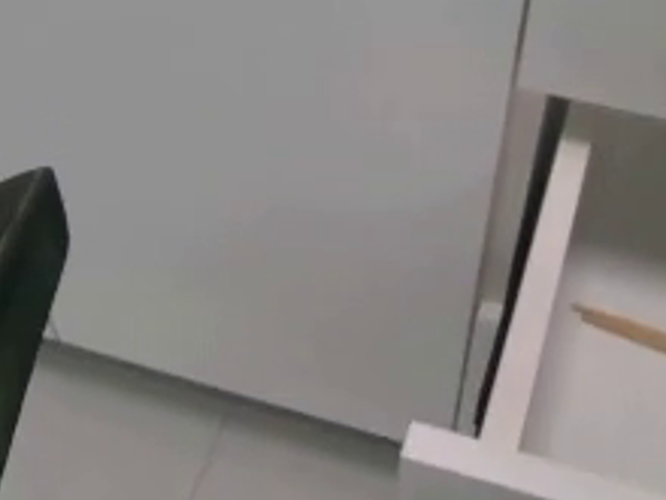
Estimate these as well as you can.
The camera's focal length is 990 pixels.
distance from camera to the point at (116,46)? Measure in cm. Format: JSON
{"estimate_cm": 61.1}
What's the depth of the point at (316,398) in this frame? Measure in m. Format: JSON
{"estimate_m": 0.854}
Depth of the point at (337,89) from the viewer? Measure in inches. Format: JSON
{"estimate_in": 22.9}
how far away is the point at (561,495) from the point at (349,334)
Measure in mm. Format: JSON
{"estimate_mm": 385}
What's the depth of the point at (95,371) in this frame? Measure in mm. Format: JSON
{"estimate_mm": 1026}
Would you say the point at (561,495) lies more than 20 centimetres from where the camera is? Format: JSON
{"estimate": true}
